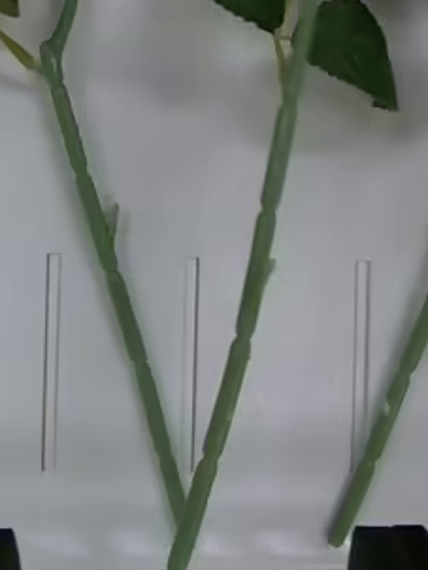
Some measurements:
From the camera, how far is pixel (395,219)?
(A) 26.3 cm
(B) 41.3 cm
A
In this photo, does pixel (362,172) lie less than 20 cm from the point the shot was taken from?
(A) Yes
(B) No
B
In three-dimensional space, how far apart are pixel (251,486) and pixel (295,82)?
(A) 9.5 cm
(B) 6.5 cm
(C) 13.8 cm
C
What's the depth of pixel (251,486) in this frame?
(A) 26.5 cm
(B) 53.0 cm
A
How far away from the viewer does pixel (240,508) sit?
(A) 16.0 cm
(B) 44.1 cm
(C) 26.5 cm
C
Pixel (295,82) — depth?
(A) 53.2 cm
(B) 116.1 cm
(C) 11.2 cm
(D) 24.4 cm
D
